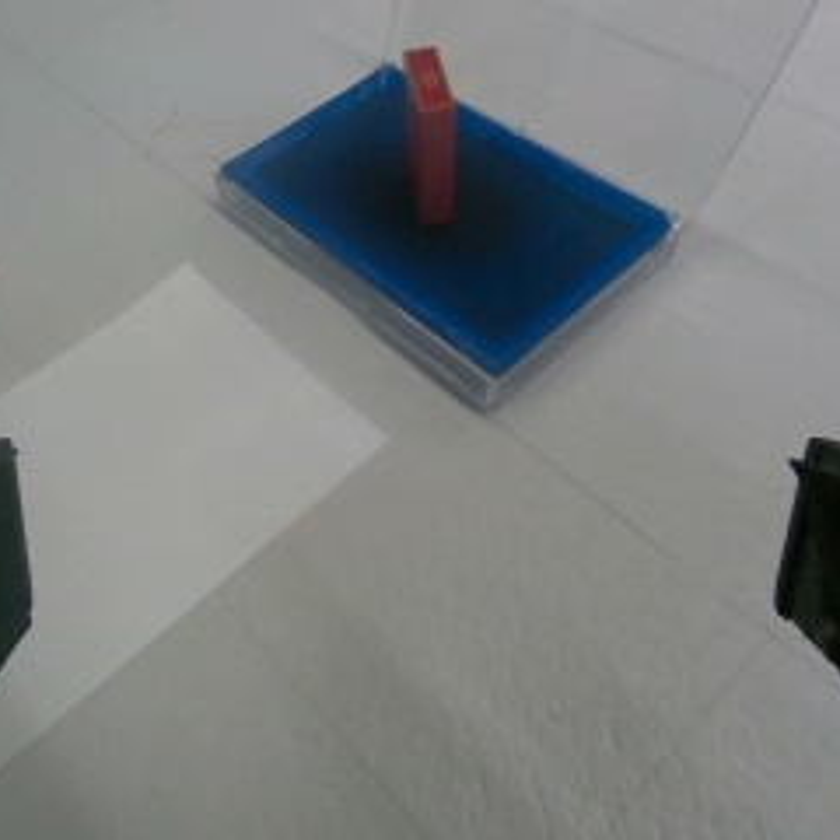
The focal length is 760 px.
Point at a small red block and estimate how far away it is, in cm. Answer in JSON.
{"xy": [432, 134], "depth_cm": 22.4}
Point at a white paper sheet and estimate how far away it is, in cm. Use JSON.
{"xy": [99, 474], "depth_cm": 22.9}
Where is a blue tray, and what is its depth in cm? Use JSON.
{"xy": [537, 264], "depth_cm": 23.6}
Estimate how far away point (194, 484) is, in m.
0.223
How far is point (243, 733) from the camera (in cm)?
18.4
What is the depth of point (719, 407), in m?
0.219
